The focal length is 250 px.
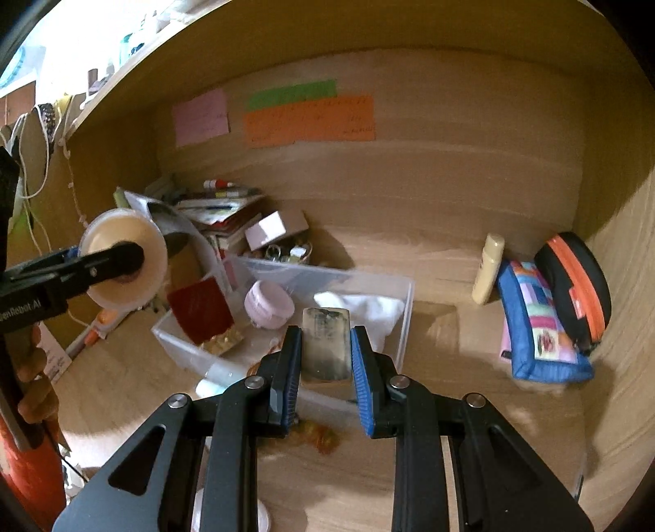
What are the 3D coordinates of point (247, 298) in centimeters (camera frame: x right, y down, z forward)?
(-9.2, 3.1, 29.9)

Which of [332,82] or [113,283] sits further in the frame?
[332,82]

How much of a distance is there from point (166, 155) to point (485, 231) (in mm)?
608

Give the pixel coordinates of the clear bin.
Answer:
(403, 315)

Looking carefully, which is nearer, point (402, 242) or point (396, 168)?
point (396, 168)

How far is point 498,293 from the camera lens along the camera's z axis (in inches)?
12.79

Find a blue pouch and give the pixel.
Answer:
(536, 327)

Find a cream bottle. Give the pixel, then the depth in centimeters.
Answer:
(486, 268), 28.2 centimeters

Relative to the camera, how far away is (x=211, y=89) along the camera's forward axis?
1.033 feet

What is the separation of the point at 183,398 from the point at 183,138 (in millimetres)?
498

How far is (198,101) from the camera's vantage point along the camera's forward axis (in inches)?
13.13

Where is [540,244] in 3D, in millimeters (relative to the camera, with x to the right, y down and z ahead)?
(323, -42, 272)

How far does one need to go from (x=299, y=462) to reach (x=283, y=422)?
175 millimetres

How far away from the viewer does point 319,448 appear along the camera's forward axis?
0.601 ft

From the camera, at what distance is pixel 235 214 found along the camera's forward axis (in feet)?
1.132

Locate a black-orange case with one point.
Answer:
(573, 282)

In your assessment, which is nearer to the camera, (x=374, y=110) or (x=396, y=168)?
(x=374, y=110)

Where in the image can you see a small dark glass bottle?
(327, 343)

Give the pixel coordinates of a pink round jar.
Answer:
(268, 305)

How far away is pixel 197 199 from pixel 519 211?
0.492 m

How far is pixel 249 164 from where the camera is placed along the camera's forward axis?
381 millimetres

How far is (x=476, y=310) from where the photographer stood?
0.309m

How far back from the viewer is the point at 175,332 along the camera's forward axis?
0.844 ft
